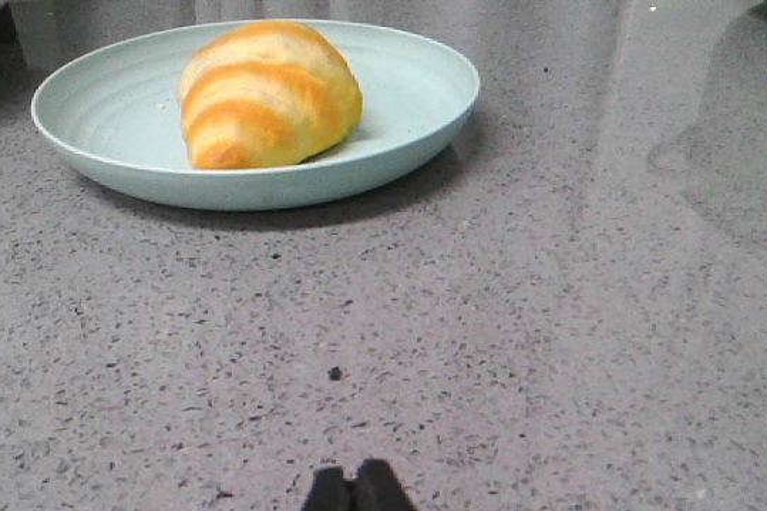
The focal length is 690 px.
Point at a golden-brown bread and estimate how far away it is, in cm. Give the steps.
Location: (269, 93)
Endpoints: (180, 105), (358, 83)
Apparent size = sqrt((358 - 180)**2 + (105 - 83)**2) = 179 px
True size ~ 7.9 cm
Depth = focal length * true size / apparent size = 690 * 7.9 / 179 = 30.5 cm
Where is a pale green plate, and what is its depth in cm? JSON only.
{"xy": [410, 121], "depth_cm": 34.4}
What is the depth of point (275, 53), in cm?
29.6
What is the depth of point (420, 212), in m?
0.278
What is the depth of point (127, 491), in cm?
17.0
